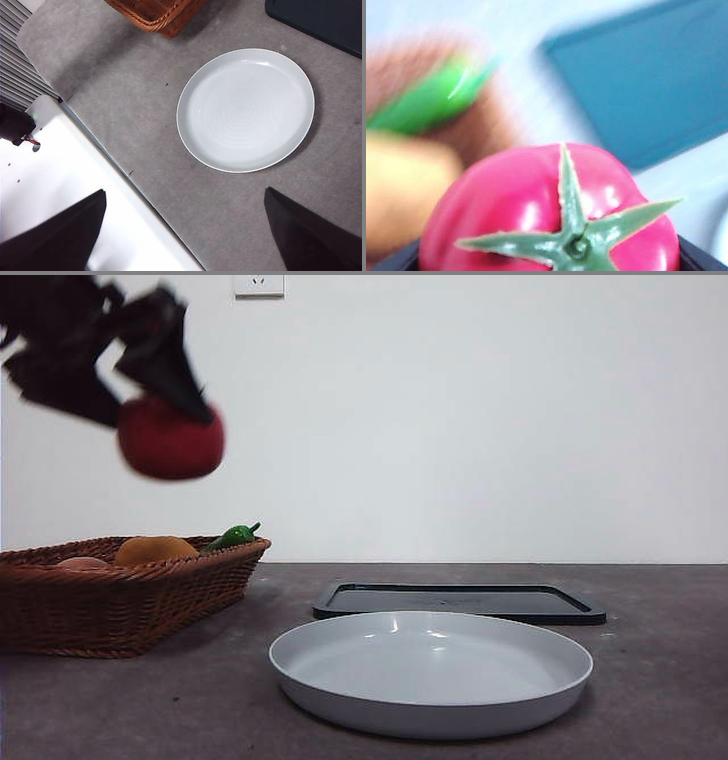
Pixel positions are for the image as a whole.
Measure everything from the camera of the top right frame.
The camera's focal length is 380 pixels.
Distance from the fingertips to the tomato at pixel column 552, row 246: 25 mm.
